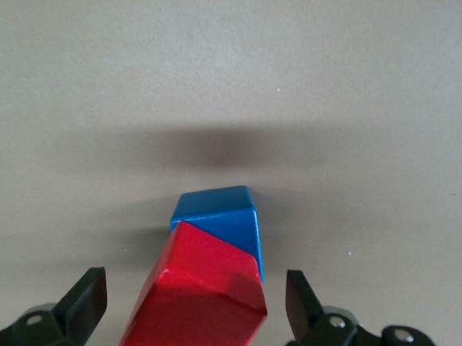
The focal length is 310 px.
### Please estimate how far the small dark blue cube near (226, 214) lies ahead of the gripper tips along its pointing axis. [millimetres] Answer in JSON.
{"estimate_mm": 12}

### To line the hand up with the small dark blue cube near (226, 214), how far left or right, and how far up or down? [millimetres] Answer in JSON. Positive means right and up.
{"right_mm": 15, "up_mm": 31}

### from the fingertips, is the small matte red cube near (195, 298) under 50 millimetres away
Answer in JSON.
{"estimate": true}

